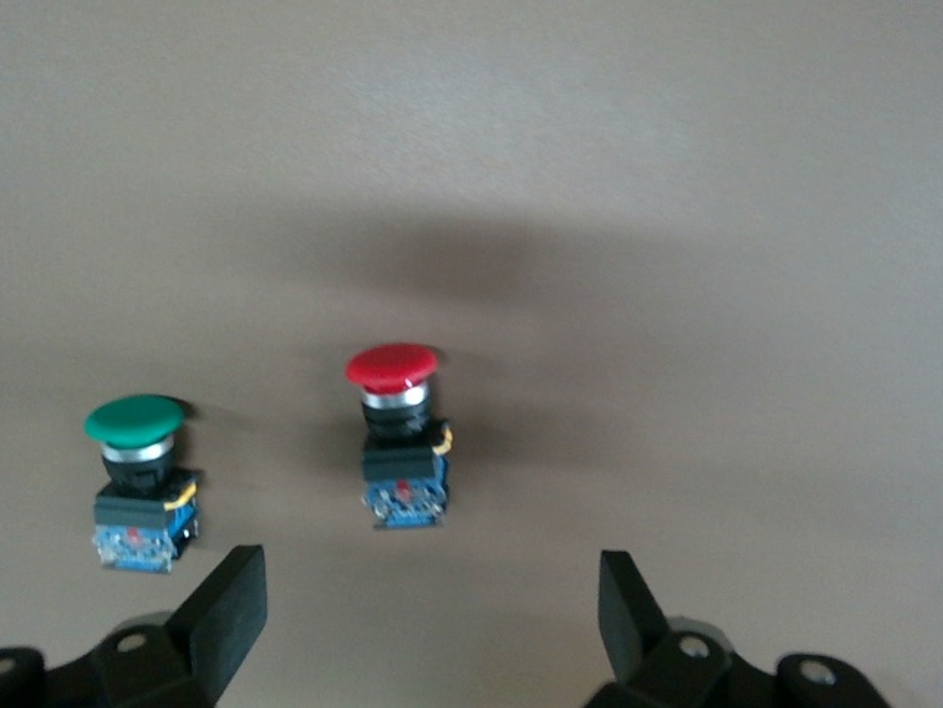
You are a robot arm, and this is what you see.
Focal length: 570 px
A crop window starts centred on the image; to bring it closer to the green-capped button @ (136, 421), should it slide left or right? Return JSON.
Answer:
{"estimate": "left"}
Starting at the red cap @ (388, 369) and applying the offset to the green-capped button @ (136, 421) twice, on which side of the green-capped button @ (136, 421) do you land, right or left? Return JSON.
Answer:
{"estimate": "left"}
